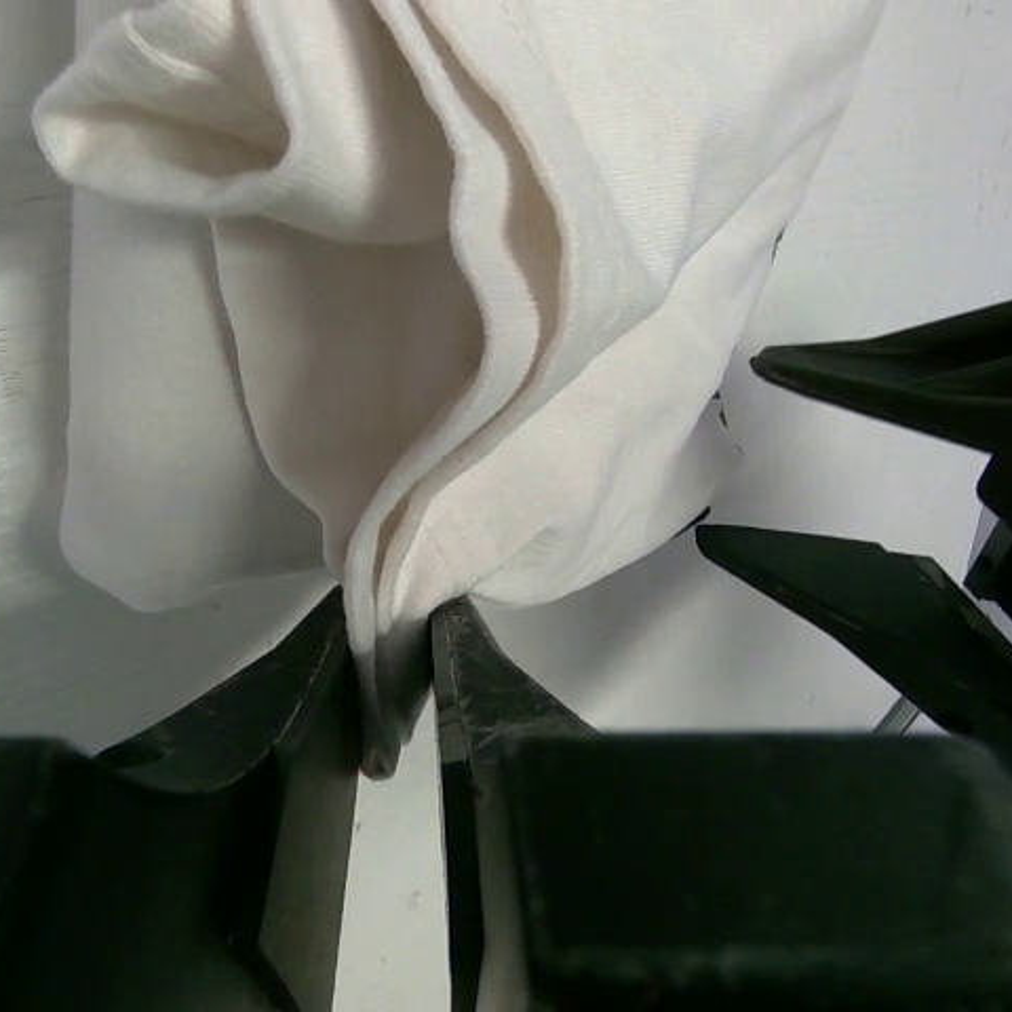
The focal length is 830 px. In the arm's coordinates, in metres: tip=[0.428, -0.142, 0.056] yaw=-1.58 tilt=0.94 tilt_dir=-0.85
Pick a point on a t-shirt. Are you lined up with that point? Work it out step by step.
T-shirt: at (572, 254)
Going straight down, the gripper lands at: (292, 561)
Error right in the picture ≈ 0.009 m
Error up in the picture ≈ 0.061 m
Picture right, in the arm's axes = (cos(yaw), sin(yaw)) = (cos(-1.58), sin(-1.58)) = (-0.009, -1.000)
Picture up, in the arm's axes = (-sin(yaw), cos(yaw)) = (1.000, -0.009)
Move = error right * picture right + error up * picture up = 0.009 * (-0.009, -1.000) + 0.061 * (1.000, -0.009) = (0.061, -0.010) m
New position = tip + move = (0.428, -0.142) + (0.061, -0.010) = (0.489, -0.152) m
Distance to move = sqrt(0.061^2 + (-0.010)^2) = 0.062 m
Lined up (within 0.02 m)? 0.062 >= 0.02, so no
